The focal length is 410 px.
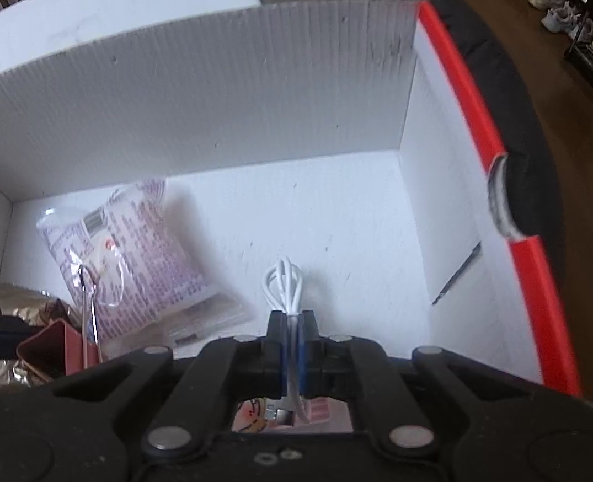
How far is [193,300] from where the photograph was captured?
187mm

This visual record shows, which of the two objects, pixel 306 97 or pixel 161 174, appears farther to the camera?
pixel 161 174

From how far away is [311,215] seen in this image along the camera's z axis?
230 millimetres

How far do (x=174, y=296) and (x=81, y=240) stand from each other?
0.182 ft

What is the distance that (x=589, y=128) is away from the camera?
1.154 meters

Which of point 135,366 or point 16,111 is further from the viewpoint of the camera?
point 16,111

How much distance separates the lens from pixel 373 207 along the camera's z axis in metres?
0.230

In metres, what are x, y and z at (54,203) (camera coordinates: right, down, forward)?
(-0.166, -0.024, 0.247)

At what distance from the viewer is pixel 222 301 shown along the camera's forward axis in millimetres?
212

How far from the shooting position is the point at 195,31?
0.524 ft

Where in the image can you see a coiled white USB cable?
(283, 283)

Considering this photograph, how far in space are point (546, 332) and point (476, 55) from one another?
0.660 ft

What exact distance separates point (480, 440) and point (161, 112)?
202mm

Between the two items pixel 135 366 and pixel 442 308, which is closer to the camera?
pixel 135 366

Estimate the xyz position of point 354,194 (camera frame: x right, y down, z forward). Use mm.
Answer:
(34, -27, 234)

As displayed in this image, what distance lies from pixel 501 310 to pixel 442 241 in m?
0.068

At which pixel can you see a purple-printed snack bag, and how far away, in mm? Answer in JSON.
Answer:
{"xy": [125, 255], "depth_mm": 178}

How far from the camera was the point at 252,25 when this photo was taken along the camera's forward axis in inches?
6.31

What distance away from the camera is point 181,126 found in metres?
0.212
